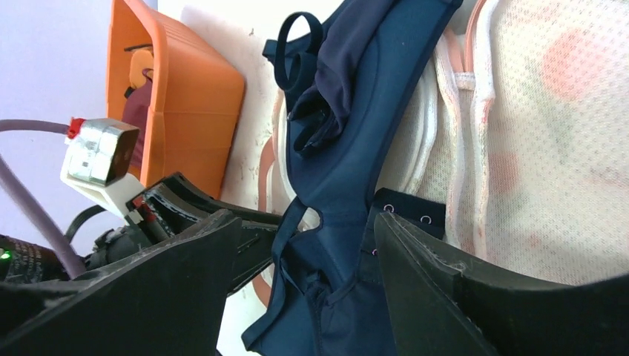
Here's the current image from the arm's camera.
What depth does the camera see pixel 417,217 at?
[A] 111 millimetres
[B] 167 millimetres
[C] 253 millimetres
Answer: B
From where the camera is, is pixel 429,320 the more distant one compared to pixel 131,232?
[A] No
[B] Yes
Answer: A
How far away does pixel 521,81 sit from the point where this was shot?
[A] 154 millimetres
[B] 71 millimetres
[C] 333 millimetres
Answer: A
